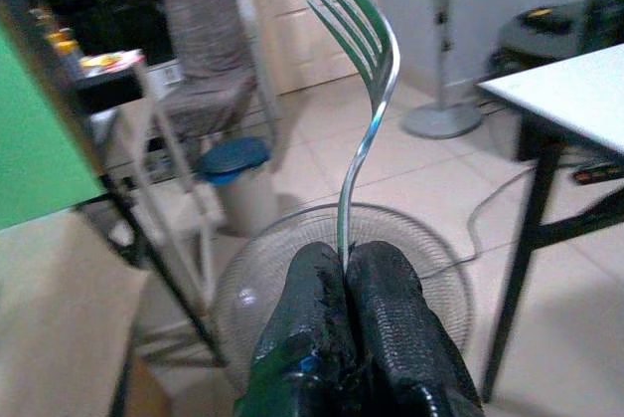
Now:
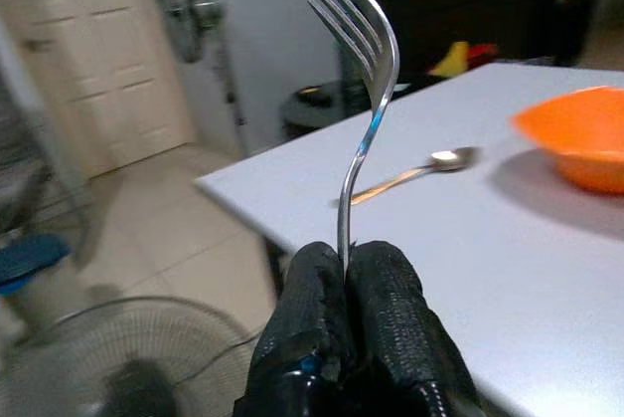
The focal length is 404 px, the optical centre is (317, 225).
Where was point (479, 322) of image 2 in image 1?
out of view
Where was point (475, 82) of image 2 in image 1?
out of view
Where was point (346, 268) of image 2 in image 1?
on the gripper
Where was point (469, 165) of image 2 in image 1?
out of view
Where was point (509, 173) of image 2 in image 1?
out of view
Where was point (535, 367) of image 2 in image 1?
out of view
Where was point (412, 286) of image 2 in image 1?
on the gripper
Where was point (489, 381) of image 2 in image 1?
out of view
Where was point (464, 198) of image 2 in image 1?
out of view
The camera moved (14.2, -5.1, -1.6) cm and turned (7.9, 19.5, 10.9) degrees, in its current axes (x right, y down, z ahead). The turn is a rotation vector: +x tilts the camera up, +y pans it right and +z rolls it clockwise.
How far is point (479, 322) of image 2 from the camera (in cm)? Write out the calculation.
In image 1: out of view, so can't triangulate
Depth ≈ 27.1 cm
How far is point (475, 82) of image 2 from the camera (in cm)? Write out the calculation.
In image 1: out of view, so can't triangulate
Depth ≈ 78.5 cm
